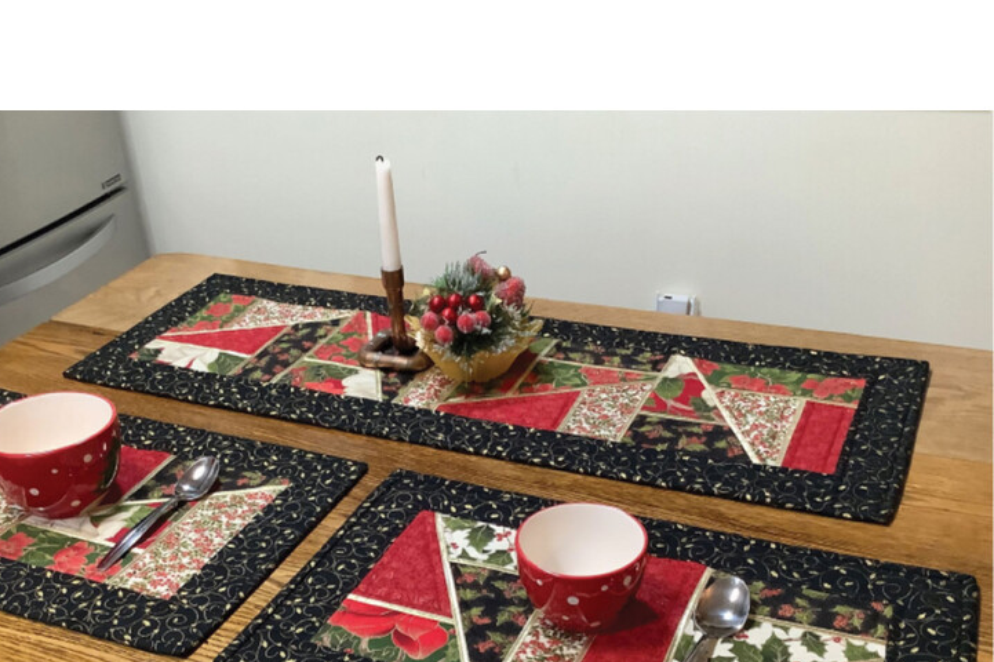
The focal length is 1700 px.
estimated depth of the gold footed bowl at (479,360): 1808mm
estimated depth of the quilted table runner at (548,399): 1803mm
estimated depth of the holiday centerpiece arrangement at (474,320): 1774mm
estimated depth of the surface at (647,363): 1854mm
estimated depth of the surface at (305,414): 1790mm
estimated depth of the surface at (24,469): 1584mm
